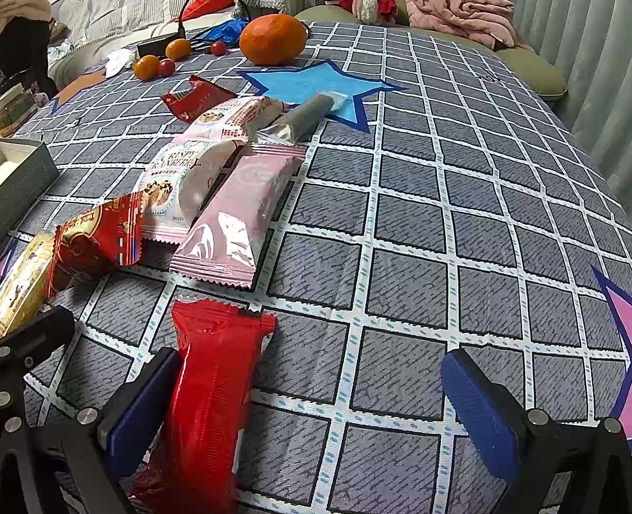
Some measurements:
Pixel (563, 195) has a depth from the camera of 17.8 centimeters.
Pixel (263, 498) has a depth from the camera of 8.0 centimeters.
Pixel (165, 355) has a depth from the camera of 9.2 centimeters.
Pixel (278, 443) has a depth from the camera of 9.3 centimeters.
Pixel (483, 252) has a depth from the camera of 14.4 centimeters.
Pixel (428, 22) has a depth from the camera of 89.3 centimeters.
